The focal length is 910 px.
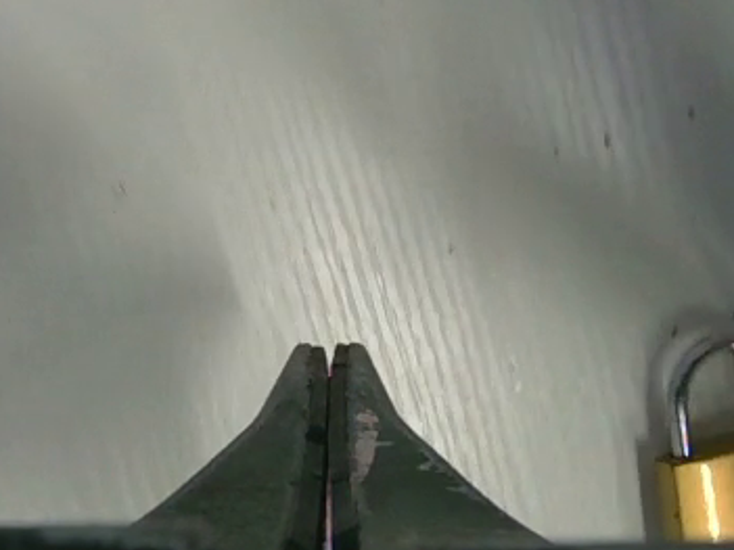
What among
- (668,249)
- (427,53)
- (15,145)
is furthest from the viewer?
(668,249)

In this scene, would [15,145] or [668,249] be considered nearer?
[15,145]

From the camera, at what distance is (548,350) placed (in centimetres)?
20.8

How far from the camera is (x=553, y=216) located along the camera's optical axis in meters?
0.204

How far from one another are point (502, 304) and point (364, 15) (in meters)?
0.070

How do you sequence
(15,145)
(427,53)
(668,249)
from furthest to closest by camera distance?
(668,249)
(427,53)
(15,145)

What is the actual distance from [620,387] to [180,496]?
0.487ft

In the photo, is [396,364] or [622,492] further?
[622,492]

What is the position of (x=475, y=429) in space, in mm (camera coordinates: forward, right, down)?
(205, 24, 35)

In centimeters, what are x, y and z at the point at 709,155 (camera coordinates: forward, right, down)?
(21.4, 8.1, -2.8)

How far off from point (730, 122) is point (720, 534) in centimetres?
9.8

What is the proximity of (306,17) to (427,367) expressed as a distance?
3.10 inches

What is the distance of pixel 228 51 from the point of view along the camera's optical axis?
178 mm

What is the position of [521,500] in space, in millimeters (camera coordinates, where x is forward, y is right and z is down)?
(211, 36, 52)

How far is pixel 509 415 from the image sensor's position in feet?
0.680

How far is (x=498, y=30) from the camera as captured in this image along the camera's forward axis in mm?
195

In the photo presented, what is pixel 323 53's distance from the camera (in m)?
0.184

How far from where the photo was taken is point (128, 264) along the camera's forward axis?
7.01 inches

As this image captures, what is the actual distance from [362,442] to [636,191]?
0.426 ft

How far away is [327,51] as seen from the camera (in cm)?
18.4

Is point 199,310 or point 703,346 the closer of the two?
point 199,310

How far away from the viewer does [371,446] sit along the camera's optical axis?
0.102 meters

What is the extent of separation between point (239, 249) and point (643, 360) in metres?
0.100
